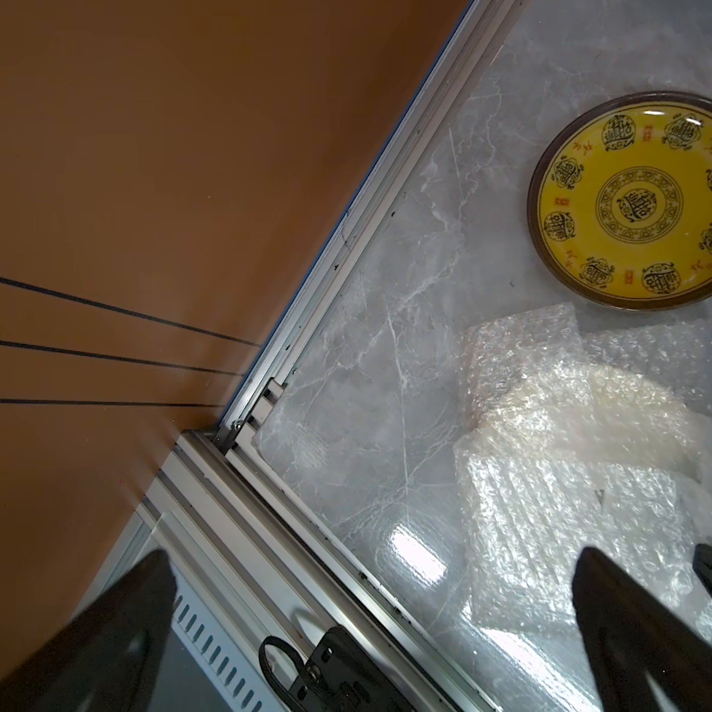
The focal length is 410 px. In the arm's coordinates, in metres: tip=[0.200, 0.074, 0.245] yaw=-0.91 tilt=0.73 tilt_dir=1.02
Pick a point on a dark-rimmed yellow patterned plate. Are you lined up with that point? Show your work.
Dark-rimmed yellow patterned plate: at (654, 199)
Spot straight below the gripper: (459, 483)
Gap right in the picture ≈ 0.139 m
Gap up in the picture ≈ 0.179 m
Picture right, in the arm's axes = (cos(yaw), sin(yaw)) = (cos(-0.91), sin(-0.91)) = (0.614, -0.790)
Picture up, in the arm's axes = (-sin(yaw), cos(yaw)) = (0.790, 0.614)
Move = gap right × picture right + gap up × picture up = 0.139 × (0.614, -0.790) + 0.179 × (0.790, 0.614) = (0.227, 0.000) m
Target = tip + move = (0.200, 0.074) + (0.227, 0.000) = (0.427, 0.074) m
Distance to move = √(0.227² + 0.000²) = 0.227 m
Lined up (within 0.02 m)? 0.227 ≥ 0.02, so no
